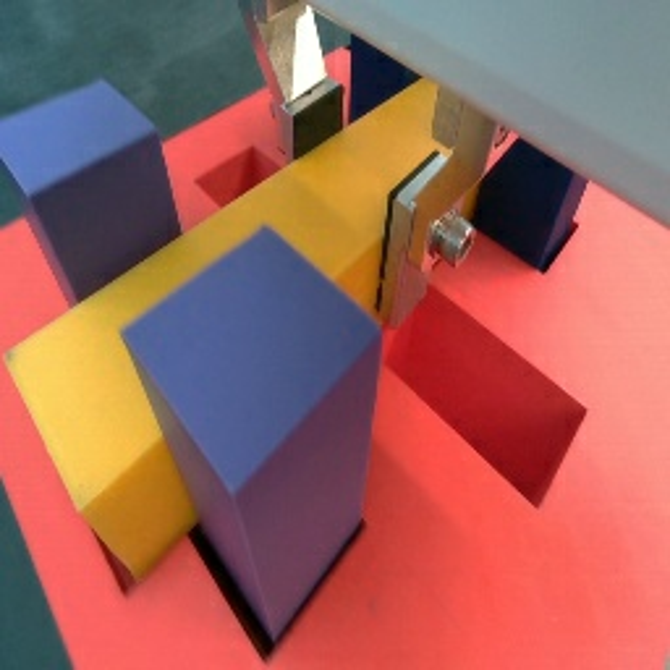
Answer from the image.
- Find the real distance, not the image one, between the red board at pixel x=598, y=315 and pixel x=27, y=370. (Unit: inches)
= 6.7
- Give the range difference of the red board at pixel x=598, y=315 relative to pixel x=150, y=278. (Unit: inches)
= 1.6
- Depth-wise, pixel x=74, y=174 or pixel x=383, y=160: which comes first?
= pixel x=74, y=174
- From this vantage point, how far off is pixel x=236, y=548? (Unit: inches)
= 2.8
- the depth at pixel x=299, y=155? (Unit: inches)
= 5.3
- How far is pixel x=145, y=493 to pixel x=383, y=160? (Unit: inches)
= 3.9
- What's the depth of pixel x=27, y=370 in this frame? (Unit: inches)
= 3.5
